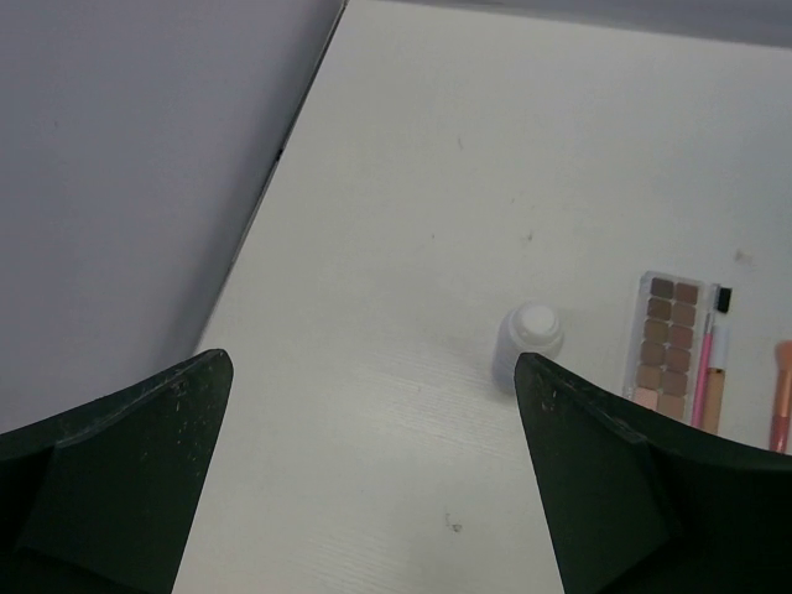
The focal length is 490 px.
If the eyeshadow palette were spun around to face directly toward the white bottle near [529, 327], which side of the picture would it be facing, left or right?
Left.
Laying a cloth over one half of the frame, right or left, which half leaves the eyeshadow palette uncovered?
Left.
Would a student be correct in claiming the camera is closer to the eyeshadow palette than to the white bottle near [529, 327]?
No.
